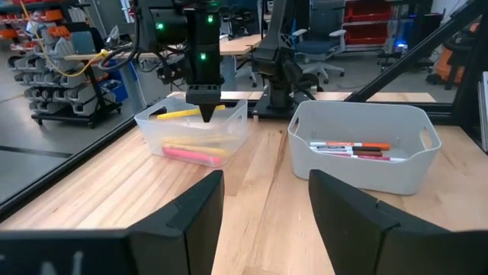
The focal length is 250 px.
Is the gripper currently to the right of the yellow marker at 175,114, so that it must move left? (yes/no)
yes
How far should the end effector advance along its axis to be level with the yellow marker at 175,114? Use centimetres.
40.6 centimetres.
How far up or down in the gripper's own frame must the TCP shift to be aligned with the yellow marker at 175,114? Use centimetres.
7.2 centimetres down.
